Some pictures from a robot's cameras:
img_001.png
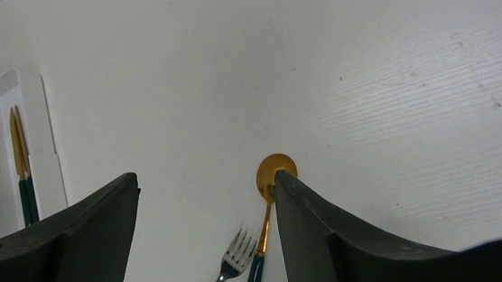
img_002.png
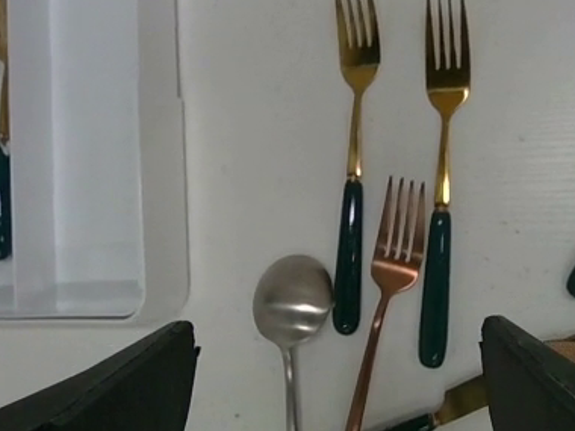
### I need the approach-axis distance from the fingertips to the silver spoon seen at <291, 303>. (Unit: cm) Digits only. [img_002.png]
11.1

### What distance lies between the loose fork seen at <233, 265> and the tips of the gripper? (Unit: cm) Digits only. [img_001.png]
25.1

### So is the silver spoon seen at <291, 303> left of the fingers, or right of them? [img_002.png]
left

